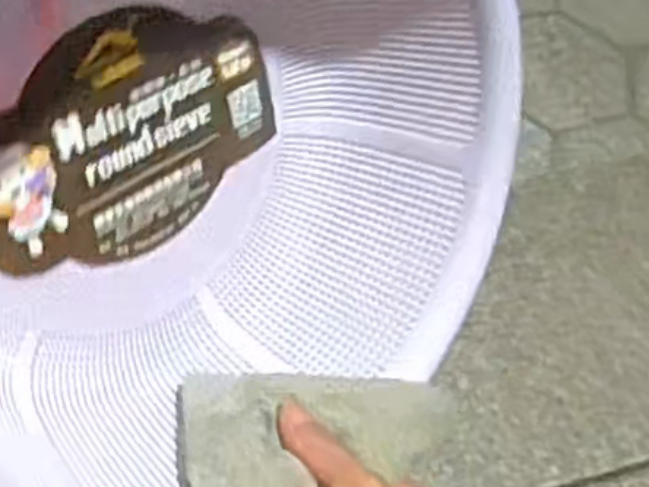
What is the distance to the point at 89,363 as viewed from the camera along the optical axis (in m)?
0.512

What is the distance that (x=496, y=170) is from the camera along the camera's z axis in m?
0.529

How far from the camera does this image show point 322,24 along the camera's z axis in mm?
533

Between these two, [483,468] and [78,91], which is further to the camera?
[483,468]

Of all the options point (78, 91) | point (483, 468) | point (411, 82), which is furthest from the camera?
point (483, 468)

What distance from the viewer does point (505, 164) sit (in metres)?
0.528

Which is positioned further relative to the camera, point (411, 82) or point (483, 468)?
point (483, 468)

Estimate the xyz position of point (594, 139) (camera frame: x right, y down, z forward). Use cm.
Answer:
(30.2, -12.1, 113.5)

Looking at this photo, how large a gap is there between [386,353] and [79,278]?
0.178m

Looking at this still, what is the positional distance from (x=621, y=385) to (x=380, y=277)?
1.554 ft

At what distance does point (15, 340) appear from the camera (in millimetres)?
477

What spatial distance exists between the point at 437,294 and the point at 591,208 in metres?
0.535

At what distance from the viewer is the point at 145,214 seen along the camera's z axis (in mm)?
512

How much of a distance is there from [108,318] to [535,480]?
0.495 m

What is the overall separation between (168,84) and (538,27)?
84.9cm

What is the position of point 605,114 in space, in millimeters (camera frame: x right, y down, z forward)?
(322, -152, 1157)

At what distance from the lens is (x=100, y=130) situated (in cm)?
47.3

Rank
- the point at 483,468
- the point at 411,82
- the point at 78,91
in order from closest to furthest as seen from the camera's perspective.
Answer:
the point at 78,91 < the point at 411,82 < the point at 483,468

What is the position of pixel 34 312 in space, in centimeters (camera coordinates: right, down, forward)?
(-15.2, 3.6, 48.0)

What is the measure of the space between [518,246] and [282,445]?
546mm

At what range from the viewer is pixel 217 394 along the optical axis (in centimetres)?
52.5

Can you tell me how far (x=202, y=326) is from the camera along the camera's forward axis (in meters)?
0.554
